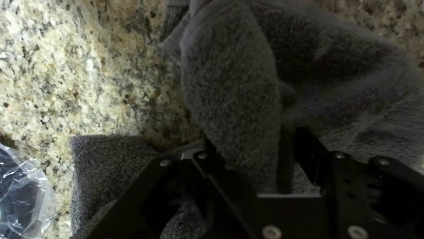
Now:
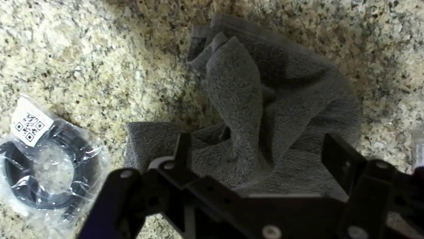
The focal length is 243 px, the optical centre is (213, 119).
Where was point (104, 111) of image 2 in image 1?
[45, 118]
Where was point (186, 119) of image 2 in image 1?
[163, 130]
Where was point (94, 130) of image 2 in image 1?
[32, 145]
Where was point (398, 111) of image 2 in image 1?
out of view
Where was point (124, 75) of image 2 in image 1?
[69, 65]
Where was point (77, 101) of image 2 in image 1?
[6, 104]
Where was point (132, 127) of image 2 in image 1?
[76, 145]
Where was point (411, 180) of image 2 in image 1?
on the gripper
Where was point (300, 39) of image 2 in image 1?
[334, 6]
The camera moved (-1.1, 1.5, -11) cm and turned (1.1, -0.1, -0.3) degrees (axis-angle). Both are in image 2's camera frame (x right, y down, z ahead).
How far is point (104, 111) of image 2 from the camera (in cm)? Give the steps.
Same point in image 1: (45, 118)
Lens distortion: small
Without the rotation = (45, 118) rotated by (-1.1, 0.1, 0.3) degrees = (46, 122)
Disparity in x = 46 − 104 = -58 px
Pixels from centre = 46 − 213 = -167 px
Depth = (focal length × move right − pixels from centre × move ahead) ÷ disparity = (243 × (-1.1) − (-167) × (-11)) ÷ (-58) = (-267.3 − 1837) ÷ (-58) = -2104.3 ÷ (-58) = 36.3 cm
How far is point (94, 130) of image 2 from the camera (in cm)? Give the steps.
Same point in image 1: (32, 145)
Lens distortion: small
Without the rotation = (32, 145) rotated by (-1.1, 0.1, 0.3) degrees = (32, 149)
Disparity in x = 32 − 94 = -62 px
Pixels from centre = 32 − 213 = -181 px
Depth = (focal length × move right − pixels from centre × move ahead) ÷ disparity = (243 × (-1.1) − (-181) × (-11)) ÷ (-62) = (-267.3 − 1991) ÷ (-62) = -2258.3 ÷ (-62) = 36.4 cm
